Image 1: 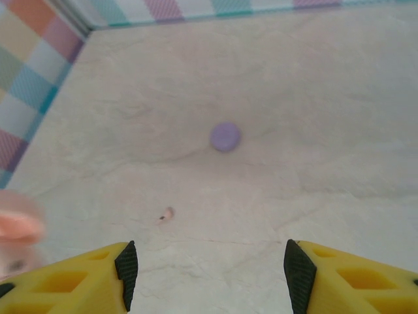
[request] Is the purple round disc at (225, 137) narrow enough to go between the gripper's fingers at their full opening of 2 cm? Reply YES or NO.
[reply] NO
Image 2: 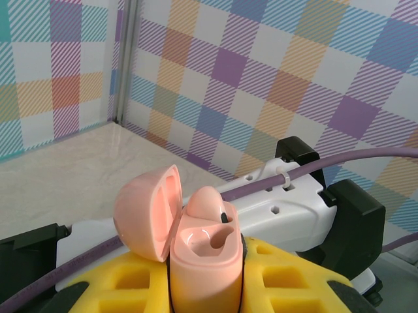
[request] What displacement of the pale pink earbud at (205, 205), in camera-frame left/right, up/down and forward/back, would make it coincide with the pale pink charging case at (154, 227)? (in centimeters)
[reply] left by 1.3 cm, down by 0.2 cm and back by 2.0 cm
